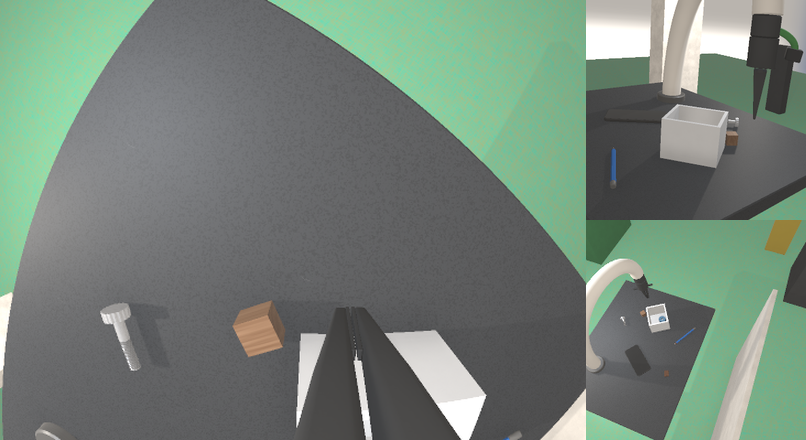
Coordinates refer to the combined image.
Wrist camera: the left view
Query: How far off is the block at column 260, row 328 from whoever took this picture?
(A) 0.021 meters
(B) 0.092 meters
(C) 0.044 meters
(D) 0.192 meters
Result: D
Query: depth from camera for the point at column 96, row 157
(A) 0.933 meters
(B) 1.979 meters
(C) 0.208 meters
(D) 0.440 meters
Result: C
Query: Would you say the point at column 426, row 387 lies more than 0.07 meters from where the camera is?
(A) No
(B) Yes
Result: B
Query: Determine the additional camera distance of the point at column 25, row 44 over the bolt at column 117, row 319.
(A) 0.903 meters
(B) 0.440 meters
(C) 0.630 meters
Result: C
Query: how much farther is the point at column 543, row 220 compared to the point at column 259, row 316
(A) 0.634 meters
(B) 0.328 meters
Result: A
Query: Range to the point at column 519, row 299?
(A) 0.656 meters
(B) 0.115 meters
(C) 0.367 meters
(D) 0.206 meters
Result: D
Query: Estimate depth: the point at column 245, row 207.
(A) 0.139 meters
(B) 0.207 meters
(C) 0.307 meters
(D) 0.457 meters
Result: B
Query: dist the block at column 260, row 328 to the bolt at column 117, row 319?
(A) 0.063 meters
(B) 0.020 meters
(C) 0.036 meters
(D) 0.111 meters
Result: D
